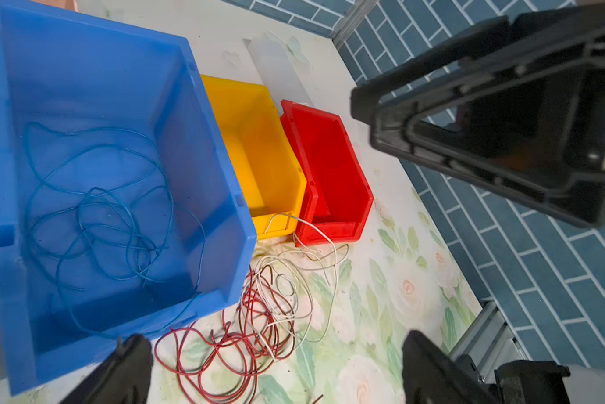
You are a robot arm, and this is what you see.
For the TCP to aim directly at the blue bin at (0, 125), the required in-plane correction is 15.9 centimetres to the left and 3.3 centimetres up.
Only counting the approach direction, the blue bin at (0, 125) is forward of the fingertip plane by 10.1 centimetres.
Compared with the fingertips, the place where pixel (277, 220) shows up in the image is higher.
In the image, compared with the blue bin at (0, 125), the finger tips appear lower.
